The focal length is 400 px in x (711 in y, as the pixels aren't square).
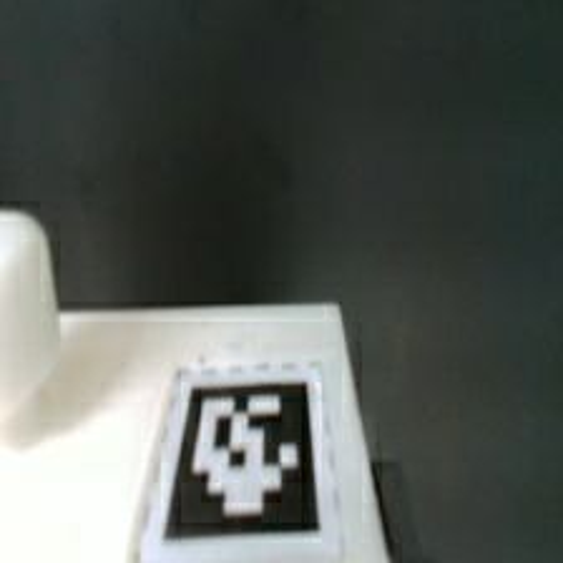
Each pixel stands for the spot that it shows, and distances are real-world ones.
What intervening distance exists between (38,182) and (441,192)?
0.138 m

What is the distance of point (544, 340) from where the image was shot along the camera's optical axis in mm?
154

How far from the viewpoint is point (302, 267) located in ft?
0.474

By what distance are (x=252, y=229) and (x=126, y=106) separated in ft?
0.153

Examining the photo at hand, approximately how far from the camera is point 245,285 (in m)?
0.146

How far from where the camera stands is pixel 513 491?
17.0 centimetres

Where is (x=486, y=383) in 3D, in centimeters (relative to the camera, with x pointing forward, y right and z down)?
(15.8, 7.9, 2.4)

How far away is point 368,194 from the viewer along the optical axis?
13.9 cm

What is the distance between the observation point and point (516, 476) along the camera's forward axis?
16.9 cm

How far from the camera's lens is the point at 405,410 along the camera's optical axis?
0.160 meters

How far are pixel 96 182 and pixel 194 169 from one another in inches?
1.31

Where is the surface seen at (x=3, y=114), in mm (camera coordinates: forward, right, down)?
(129, -92, -30)

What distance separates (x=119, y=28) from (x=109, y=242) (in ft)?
0.136

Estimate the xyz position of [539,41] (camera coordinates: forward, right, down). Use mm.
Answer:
(128, 82, -43)

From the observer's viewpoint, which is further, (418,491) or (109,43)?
(418,491)

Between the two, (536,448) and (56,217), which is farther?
(536,448)

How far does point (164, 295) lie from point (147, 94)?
41 mm

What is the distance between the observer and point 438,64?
129mm

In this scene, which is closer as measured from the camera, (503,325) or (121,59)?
(121,59)

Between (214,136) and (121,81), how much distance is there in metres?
0.031

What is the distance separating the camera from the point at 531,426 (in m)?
0.163
